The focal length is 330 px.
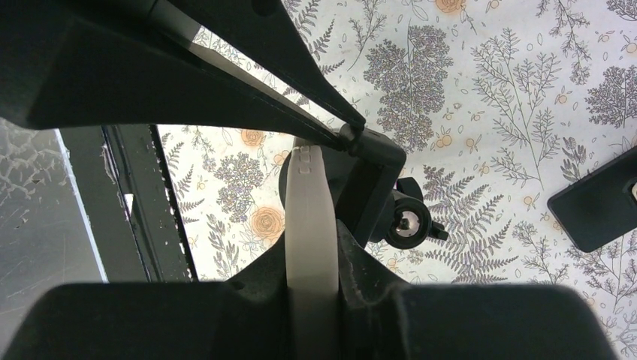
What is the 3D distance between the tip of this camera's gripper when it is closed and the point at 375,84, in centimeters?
24.0

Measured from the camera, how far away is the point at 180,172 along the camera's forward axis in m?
0.394

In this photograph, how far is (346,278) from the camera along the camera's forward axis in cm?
7.8

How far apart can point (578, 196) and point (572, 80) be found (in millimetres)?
118

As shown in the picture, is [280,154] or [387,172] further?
[280,154]

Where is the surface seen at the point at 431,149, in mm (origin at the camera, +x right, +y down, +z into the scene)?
(118, -37, 350)

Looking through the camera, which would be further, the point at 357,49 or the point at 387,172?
the point at 357,49

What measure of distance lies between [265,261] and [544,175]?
353mm

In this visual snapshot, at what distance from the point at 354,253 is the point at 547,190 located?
0.334m

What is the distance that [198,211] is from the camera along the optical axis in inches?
15.73

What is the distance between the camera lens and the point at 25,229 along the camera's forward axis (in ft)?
1.433

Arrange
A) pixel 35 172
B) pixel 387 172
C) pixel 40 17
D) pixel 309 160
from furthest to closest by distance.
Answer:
pixel 35 172 > pixel 387 172 > pixel 309 160 > pixel 40 17

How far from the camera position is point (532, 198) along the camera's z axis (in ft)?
1.129

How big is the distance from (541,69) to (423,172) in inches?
6.06

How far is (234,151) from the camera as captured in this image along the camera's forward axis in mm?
380

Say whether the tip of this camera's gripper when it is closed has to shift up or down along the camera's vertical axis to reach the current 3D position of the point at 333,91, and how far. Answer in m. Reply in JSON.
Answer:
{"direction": "up", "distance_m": 0.052}

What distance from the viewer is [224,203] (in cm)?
39.3

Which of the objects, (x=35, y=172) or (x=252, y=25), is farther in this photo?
(x=35, y=172)

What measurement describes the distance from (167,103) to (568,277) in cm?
43.2

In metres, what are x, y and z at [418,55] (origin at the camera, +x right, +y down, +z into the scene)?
(0.100, -0.133, 0.335)

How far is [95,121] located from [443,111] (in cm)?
33.3

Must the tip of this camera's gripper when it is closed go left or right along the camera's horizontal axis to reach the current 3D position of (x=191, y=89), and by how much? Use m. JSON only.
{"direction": "left", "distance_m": 0.031}

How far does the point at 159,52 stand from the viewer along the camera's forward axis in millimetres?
66

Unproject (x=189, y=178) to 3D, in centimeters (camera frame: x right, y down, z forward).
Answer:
(-16.0, -0.6, 39.4)

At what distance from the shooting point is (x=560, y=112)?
32.6cm

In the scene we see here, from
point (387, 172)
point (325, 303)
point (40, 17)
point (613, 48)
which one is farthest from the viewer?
point (613, 48)

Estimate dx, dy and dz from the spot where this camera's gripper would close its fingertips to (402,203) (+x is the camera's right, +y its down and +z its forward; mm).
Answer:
(40, -8, 10)
